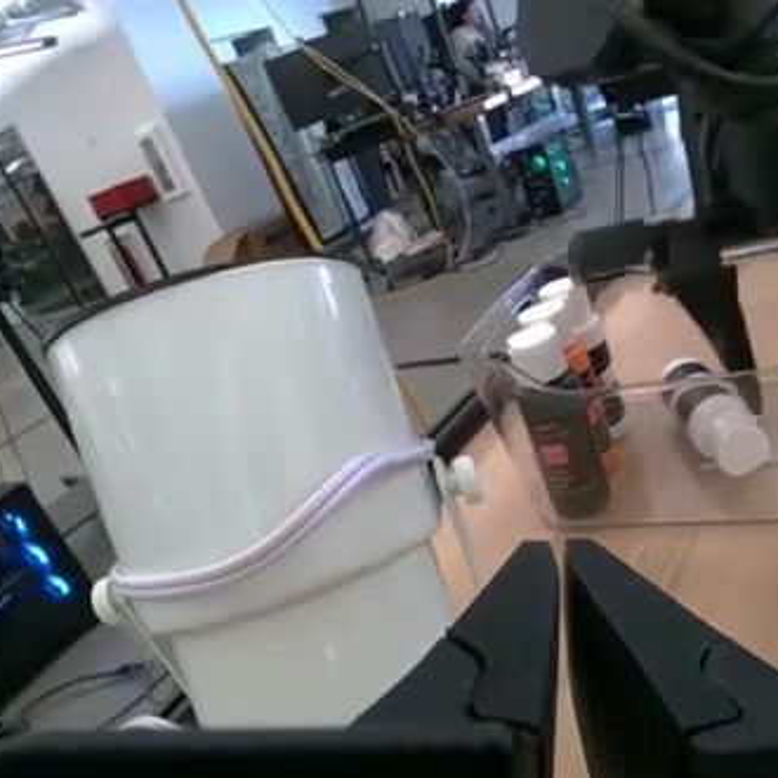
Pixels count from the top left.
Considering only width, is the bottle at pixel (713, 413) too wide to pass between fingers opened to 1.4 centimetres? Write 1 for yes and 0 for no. 1
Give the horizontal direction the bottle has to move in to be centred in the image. Left.
